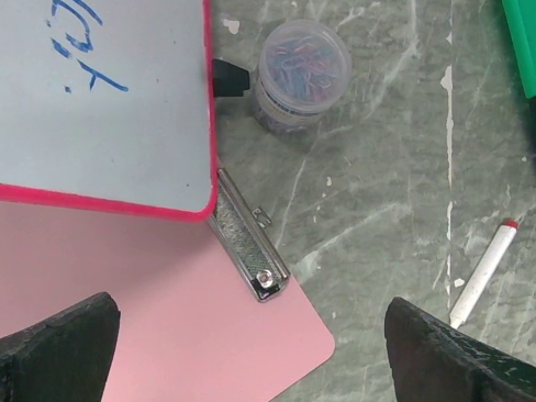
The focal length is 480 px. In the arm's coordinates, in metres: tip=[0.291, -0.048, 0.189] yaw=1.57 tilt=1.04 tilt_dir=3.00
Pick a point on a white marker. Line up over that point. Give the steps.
White marker: pixel (504, 234)
Going straight down, the gripper lands at: (200, 305)
Offset right in the image: about 0.235 m
Offset up in the image: about 0.057 m
Image right, in the arm's axes = (cos(yaw), sin(yaw)) = (cos(1.57), sin(1.57)) = (0.001, 1.000)
Image up, in the arm's axes = (-sin(yaw), cos(yaw)) = (-1.000, 0.001)
Move = offset right * image right + offset up * image up = 0.235 * (0.001, 1.000) + 0.057 * (-1.000, 0.001) = (-0.057, 0.235) m
Target = tip + move = (0.291, -0.048) + (-0.057, 0.235) = (0.234, 0.187) m
Distance to move = sqrt((-0.057)^2 + 0.235^2) = 0.242 m
Lined up already (within 0.02 m)? 0.242 >= 0.02, so no
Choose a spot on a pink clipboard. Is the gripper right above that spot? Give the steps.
Pink clipboard: pixel (0, 261)
Going straight down, the gripper lands at: (200, 305)
Offset right in the image: about -0.128 m
Offset up in the image: about 0.027 m
Image right, in the arm's axes = (cos(yaw), sin(yaw)) = (cos(1.57), sin(1.57)) = (0.001, 1.000)
Image up, in the arm's axes = (-sin(yaw), cos(yaw)) = (-1.000, 0.001)
Move = offset right * image right + offset up * image up = -0.128 * (0.001, 1.000) + 0.027 * (-1.000, 0.001) = (-0.027, -0.128) m
Target = tip + move = (0.291, -0.048) + (-0.027, -0.128) = (0.264, -0.176) m
Distance to move = sqrt((-0.027)^2 + (-0.128)^2) = 0.131 m
Lined up (within 0.02 m)? 0.131 >= 0.02, so no
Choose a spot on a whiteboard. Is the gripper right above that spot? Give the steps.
Whiteboard: pixel (25, 84)
Going straight down, the gripper lands at: (200, 305)
Offset right in the image: about -0.083 m
Offset up in the image: about 0.086 m
Image right, in the arm's axes = (cos(yaw), sin(yaw)) = (cos(1.57), sin(1.57)) = (0.001, 1.000)
Image up, in the arm's axes = (-sin(yaw), cos(yaw)) = (-1.000, 0.001)
Move = offset right * image right + offset up * image up = -0.083 * (0.001, 1.000) + 0.086 * (-1.000, 0.001) = (-0.086, -0.083) m
Target = tip + move = (0.291, -0.048) + (-0.086, -0.083) = (0.205, -0.131) m
Distance to move = sqrt((-0.086)^2 + (-0.083)^2) = 0.120 m
Lined up (within 0.02 m)? 0.120 >= 0.02, so no
